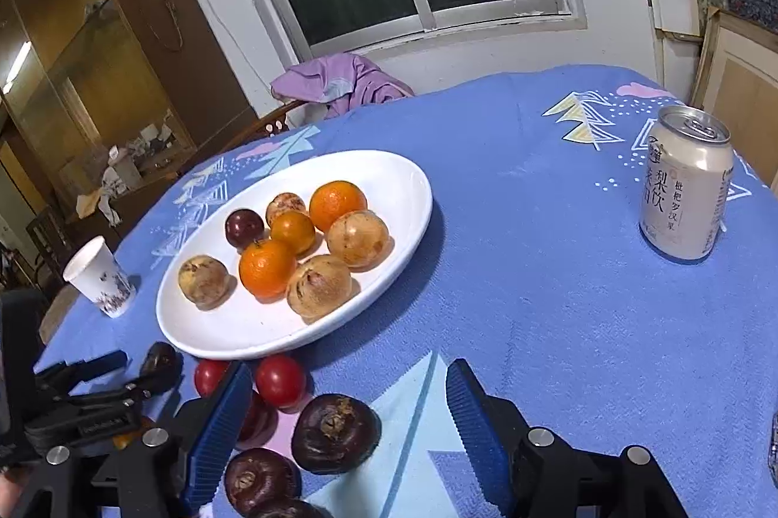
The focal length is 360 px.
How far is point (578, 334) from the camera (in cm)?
17.4
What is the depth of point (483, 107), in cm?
40.8
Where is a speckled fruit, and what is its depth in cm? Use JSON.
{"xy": [258, 475], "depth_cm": 16.3}
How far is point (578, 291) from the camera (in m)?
0.19
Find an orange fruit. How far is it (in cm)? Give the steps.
Position in the image: (333, 200)
Endpoints: (310, 217), (359, 188)
Span in the image = √((359 - 310)² + (217 - 188)²) = 57 px
Actual span ≈ 4.6 cm
Distance = focal length · actual span / span in the image = 360 · 4.6 / 57 = 29.1 cm
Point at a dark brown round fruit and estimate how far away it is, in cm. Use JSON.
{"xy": [336, 433], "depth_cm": 16.9}
